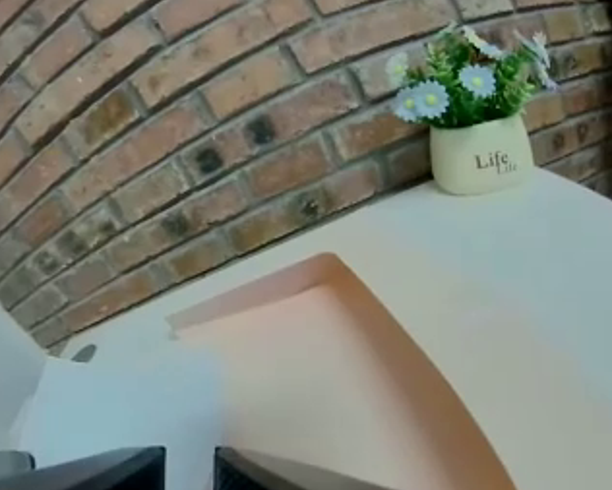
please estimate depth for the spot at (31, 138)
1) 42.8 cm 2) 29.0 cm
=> 2
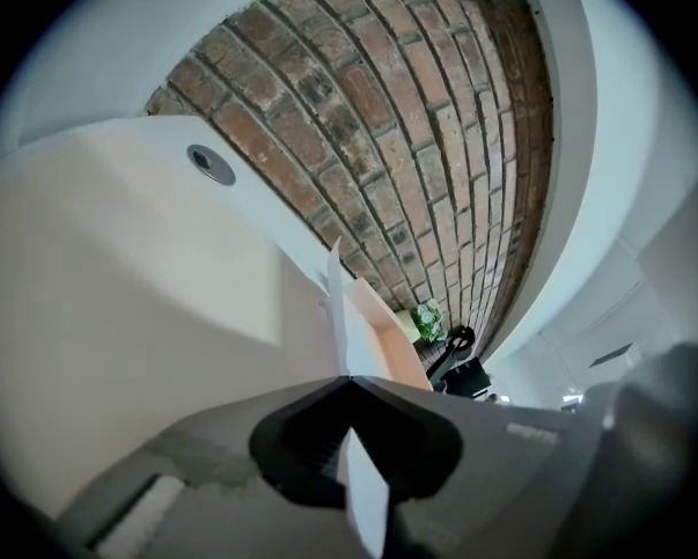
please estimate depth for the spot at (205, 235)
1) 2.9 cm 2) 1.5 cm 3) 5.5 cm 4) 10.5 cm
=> 4
